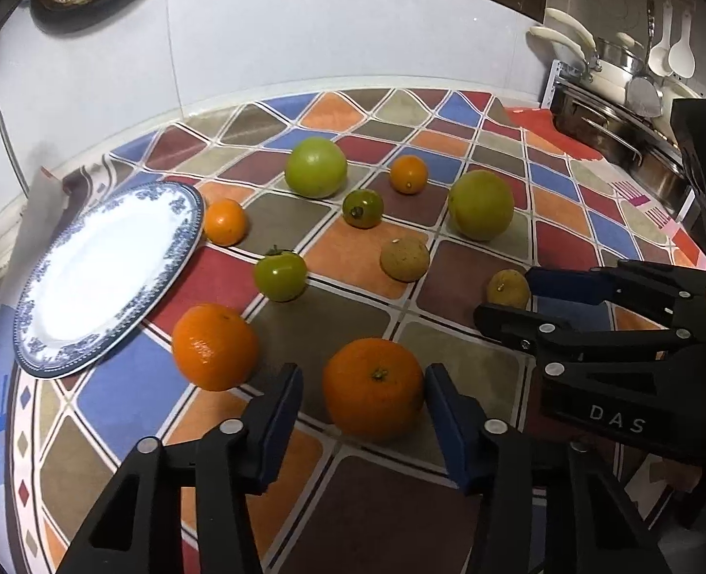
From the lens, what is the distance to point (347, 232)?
0.682ft

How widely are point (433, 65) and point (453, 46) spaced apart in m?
0.058

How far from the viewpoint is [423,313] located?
16.3 cm

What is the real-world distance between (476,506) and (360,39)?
0.515 meters

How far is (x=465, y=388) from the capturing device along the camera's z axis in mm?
133

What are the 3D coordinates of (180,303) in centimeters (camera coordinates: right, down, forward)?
(-10.8, 1.0, 16.5)

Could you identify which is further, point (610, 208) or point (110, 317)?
point (610, 208)

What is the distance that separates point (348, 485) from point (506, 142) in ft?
1.501

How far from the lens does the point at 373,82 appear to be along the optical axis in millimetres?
380

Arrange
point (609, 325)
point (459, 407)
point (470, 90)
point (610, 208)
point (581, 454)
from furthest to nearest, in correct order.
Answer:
point (470, 90)
point (610, 208)
point (609, 325)
point (459, 407)
point (581, 454)

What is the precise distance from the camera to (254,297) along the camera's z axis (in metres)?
0.170

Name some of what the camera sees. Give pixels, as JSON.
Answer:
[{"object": "blue-rimmed white plate", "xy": [99, 273]}]

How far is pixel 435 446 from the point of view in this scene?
115 millimetres

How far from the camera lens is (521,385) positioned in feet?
0.435

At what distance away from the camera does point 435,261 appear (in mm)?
192

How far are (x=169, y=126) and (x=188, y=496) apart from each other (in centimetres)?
39.7

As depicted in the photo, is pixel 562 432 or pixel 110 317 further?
pixel 110 317

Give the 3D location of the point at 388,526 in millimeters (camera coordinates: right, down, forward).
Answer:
(13, 96, 92)
